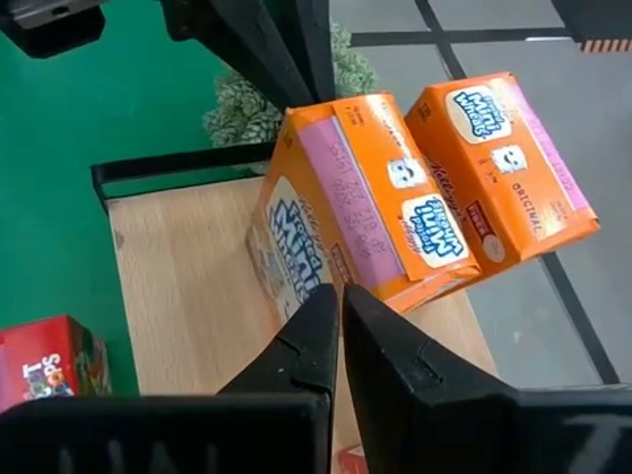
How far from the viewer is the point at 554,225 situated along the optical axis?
0.15 m

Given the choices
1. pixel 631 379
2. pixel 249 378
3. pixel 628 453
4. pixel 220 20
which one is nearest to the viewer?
pixel 628 453

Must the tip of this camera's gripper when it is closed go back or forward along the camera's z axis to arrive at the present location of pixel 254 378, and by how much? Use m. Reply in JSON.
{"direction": "back", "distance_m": 0.047}

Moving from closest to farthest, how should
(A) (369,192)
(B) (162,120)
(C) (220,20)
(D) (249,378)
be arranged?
(D) (249,378) → (A) (369,192) → (C) (220,20) → (B) (162,120)

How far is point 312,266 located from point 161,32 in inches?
16.77

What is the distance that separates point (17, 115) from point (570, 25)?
2.44 metres

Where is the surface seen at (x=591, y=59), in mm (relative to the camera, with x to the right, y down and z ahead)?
(1316, -845, 2052)

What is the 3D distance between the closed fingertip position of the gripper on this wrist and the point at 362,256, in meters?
0.02

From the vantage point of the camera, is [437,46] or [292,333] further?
[437,46]

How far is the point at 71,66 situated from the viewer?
1.385 feet

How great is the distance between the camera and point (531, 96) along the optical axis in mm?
1852

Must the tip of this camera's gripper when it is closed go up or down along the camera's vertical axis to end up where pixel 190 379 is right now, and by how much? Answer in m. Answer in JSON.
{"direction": "down", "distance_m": 0.053}

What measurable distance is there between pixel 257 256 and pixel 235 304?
1.14 inches

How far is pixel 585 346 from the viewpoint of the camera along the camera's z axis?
4.789 feet

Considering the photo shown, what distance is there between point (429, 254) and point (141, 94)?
0.40m

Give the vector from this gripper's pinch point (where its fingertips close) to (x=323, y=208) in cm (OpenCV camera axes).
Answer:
(-0.6, -2.8, 2.7)

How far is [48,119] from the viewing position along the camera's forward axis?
1.298ft

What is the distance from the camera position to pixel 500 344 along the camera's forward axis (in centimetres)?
138.5

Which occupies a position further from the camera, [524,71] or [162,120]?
[524,71]

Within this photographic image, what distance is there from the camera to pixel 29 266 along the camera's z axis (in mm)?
345

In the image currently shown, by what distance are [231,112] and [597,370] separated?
158.4cm

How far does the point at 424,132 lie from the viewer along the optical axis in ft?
0.55

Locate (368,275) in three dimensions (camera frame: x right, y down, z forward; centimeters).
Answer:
(1.5, 1.1, 12.4)

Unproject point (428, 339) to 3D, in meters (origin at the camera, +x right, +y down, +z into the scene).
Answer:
(0.020, 0.018, 0.077)

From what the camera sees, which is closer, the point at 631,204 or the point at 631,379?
the point at 631,379

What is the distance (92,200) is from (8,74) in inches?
6.21

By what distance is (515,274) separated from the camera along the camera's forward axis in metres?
1.50
